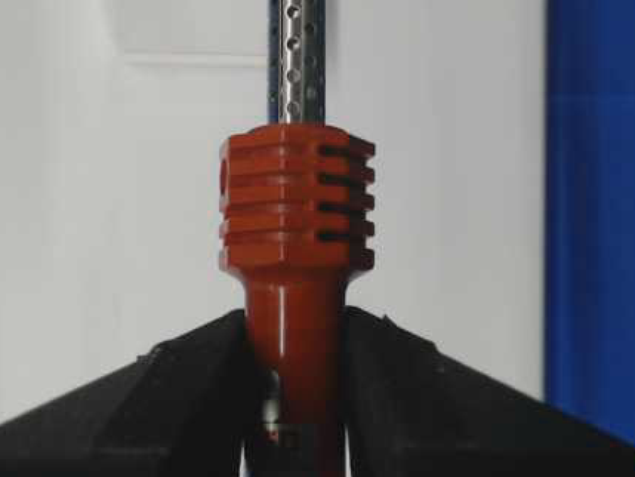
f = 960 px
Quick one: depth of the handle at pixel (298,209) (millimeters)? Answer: Roughly 144 mm.
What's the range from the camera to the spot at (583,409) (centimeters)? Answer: Roughly 34.5 cm.
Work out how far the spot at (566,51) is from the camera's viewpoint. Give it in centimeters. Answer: Roughly 34.3 cm.
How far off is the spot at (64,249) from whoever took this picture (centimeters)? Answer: Roughly 30.0 cm.
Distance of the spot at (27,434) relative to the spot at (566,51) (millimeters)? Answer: Roughly 293 mm.
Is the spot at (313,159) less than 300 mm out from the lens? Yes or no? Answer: Yes.
